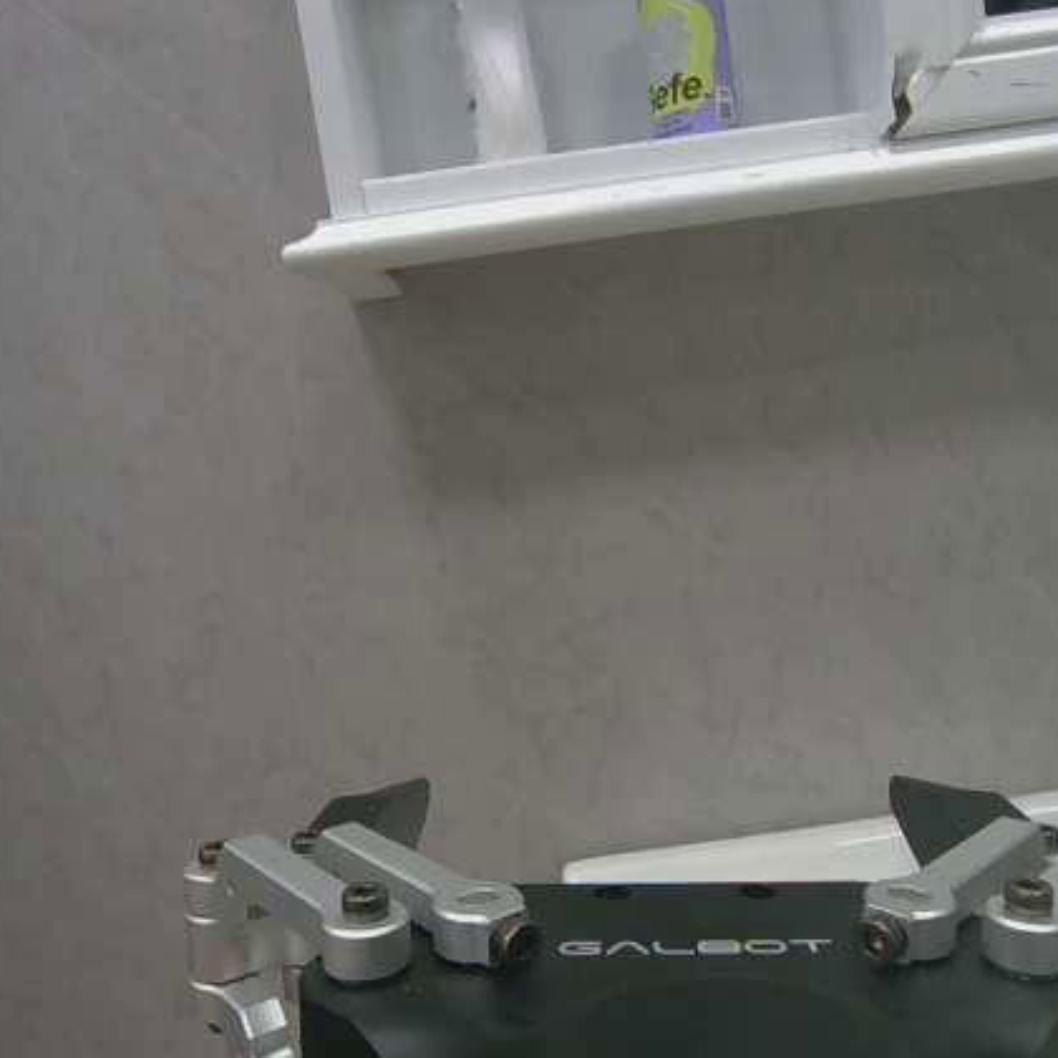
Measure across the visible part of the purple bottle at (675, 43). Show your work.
Actual span ≈ 4.1 cm
Edges: (646, 46), (726, 39)
Span in the image = √((726 − 646)² + (46 − 39)²) = 80 px
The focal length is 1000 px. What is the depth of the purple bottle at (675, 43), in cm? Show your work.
Distance from the camera = focal length × actual span ÷ span in the image = 1000 × 4.1 ÷ 80 = 51.2 cm
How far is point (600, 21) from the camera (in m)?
0.570
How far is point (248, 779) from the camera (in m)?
0.635
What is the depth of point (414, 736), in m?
0.632
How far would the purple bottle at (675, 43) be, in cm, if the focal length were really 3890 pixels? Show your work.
Distance from the camera = focal length × actual span ÷ span in the image = 3890 × 4.1 ÷ 80 = 199.4 cm
